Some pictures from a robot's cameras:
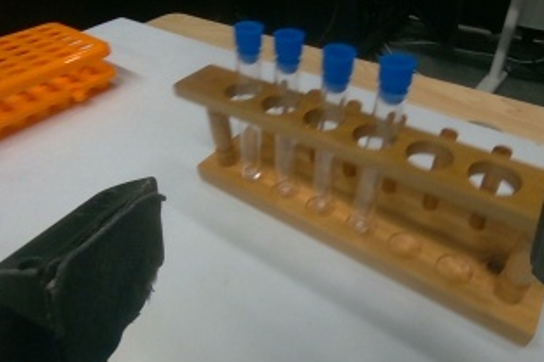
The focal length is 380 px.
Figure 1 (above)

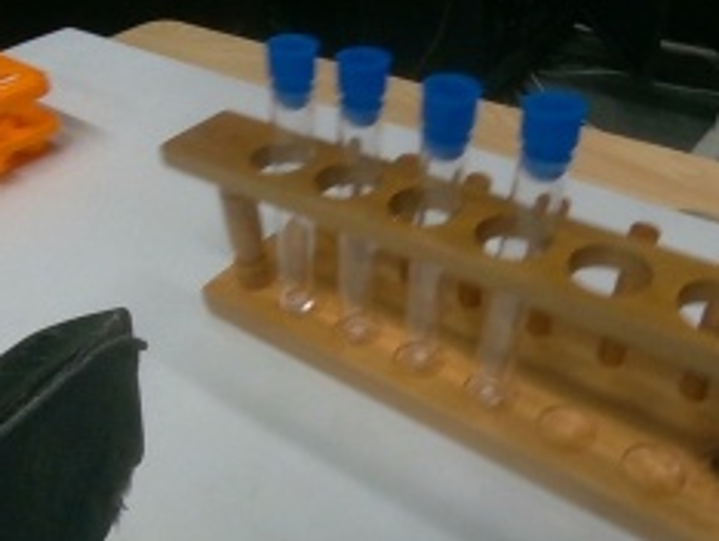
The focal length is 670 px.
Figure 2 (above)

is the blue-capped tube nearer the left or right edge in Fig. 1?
right

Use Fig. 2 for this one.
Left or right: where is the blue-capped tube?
right

